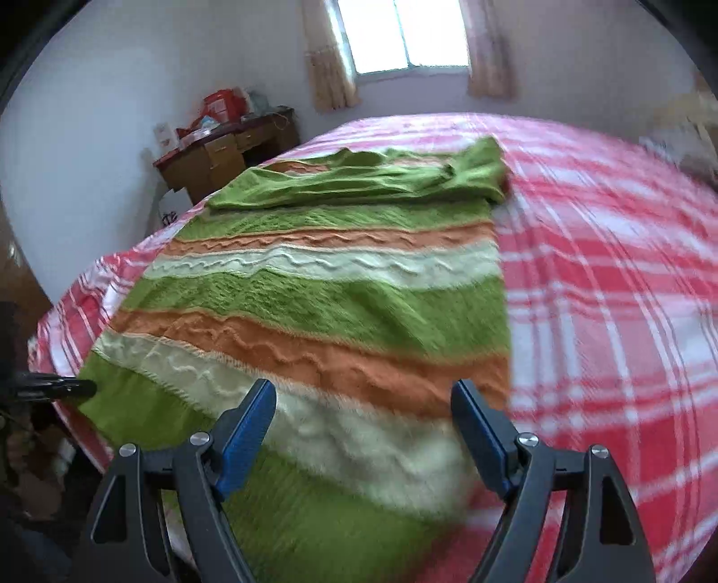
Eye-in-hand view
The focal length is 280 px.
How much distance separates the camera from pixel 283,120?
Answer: 189.0 cm.
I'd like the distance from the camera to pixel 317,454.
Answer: 11.4 cm.
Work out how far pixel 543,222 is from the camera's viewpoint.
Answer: 20.1 cm.
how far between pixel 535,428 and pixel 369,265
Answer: 14.9 cm.
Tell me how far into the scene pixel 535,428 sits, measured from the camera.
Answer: 9.4 cm.
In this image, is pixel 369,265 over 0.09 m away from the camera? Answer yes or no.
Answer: Yes.
